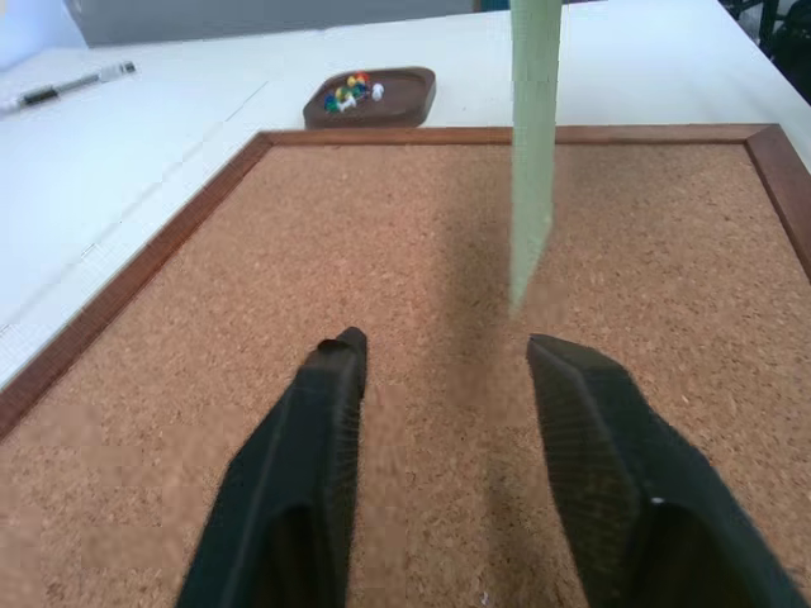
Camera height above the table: 13.9 centimetres.
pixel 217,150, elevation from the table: 0.0 centimetres.
